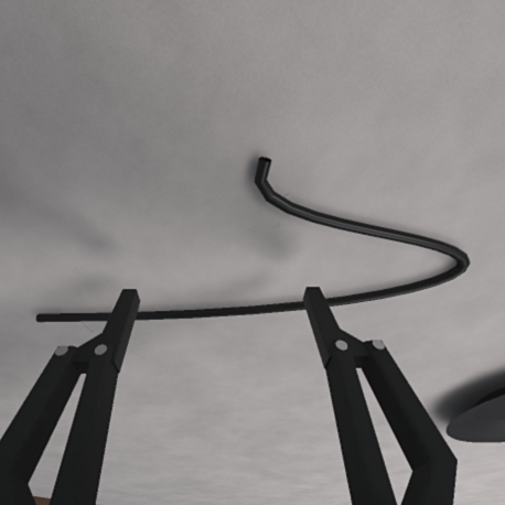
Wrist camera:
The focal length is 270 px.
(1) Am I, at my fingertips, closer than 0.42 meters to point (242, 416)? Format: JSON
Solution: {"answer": true}
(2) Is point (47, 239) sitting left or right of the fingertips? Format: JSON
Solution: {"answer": "left"}
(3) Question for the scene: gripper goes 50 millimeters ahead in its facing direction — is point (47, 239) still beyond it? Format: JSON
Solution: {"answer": false}
